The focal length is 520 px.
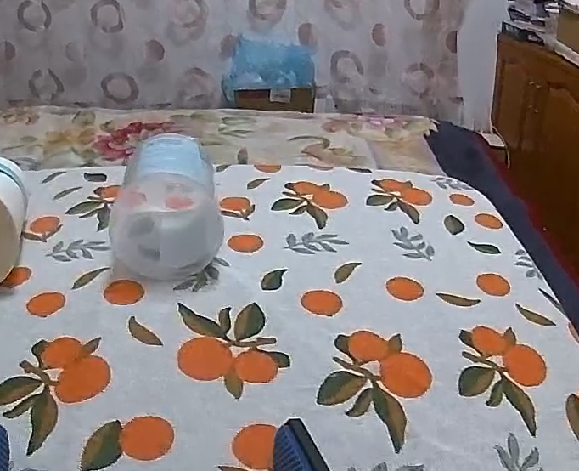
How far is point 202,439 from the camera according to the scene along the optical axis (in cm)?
18.4

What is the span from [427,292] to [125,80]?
206.1 cm

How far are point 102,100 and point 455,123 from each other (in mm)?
1513

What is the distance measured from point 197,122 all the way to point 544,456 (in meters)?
1.311

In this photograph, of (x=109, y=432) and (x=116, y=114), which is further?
(x=116, y=114)

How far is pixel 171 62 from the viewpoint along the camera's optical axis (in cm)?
205.8

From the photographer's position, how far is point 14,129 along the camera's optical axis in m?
1.257

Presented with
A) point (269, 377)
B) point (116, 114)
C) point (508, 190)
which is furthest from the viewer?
point (116, 114)

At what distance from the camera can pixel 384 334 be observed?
24.6cm

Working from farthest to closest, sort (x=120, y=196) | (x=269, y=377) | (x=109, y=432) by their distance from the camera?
1. (x=120, y=196)
2. (x=269, y=377)
3. (x=109, y=432)

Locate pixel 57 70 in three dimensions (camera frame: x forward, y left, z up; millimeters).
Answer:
(2016, 949, 739)

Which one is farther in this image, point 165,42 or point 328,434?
point 165,42

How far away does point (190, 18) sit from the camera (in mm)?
1982

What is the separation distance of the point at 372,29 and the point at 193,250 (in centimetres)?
197.4

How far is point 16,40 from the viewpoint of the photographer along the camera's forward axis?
76.12 inches

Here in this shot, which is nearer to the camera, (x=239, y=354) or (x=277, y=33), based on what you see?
(x=239, y=354)

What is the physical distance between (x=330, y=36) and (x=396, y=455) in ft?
6.736

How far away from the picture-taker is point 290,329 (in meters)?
0.244

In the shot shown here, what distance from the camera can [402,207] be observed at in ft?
1.187

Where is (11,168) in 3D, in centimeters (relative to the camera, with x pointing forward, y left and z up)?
(29.7, 17.3, 4.6)

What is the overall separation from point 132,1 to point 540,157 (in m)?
1.678

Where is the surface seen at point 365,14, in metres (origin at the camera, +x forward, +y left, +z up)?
(1.984, -0.351, 0.886)

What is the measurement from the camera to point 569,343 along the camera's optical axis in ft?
0.815
